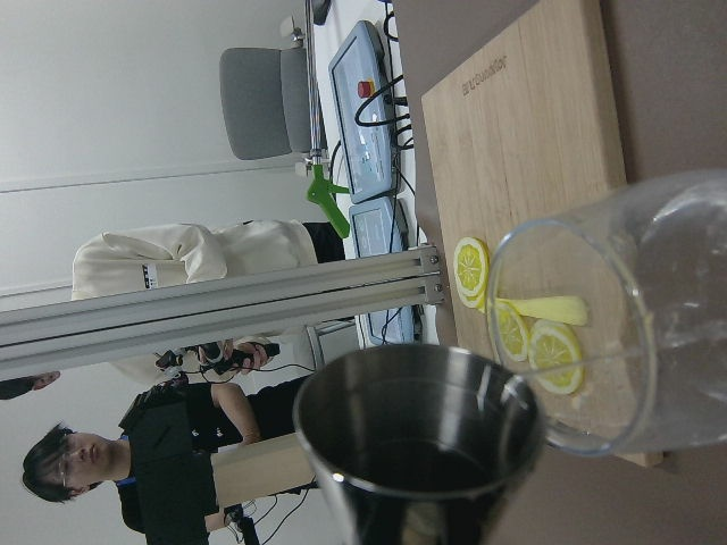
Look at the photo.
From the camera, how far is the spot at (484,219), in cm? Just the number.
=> 48.7
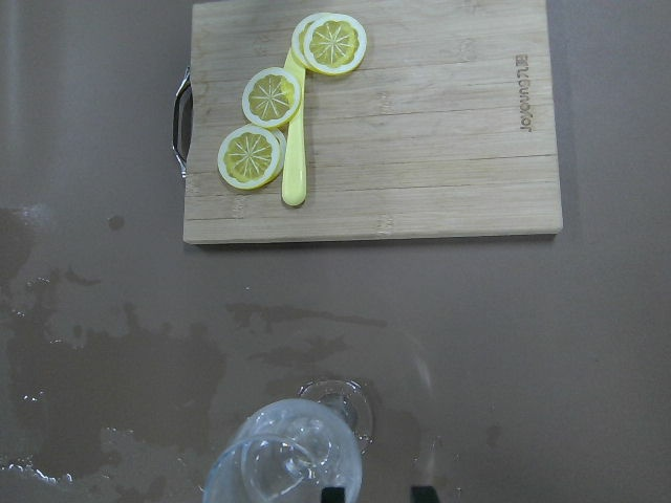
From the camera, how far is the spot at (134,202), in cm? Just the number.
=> 47.5
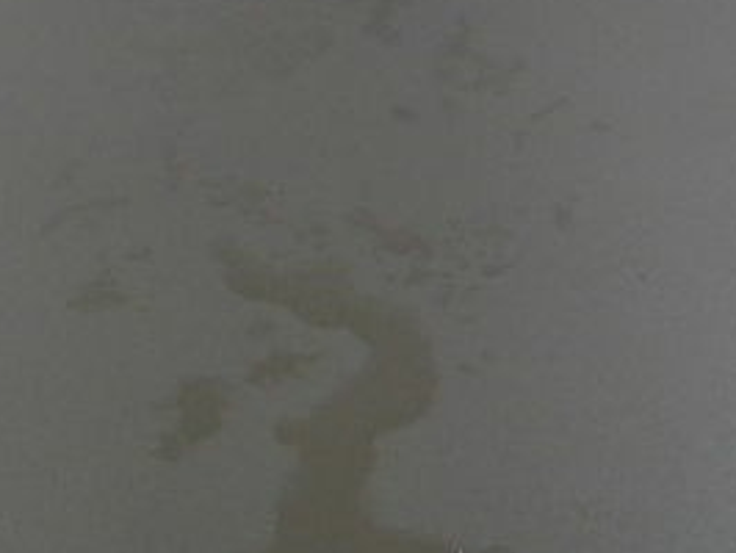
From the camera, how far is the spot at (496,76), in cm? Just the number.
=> 45.7
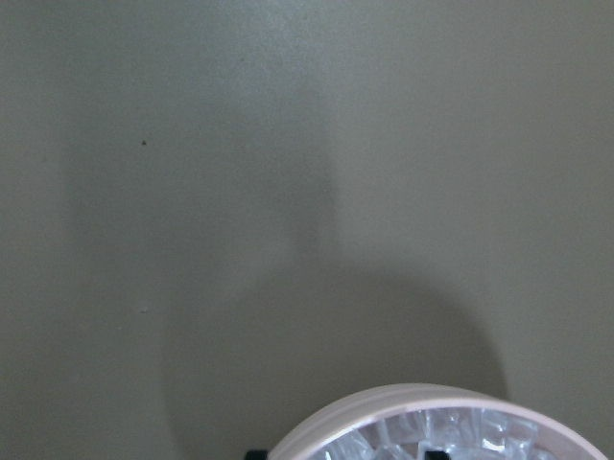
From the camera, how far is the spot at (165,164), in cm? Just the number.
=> 25.5
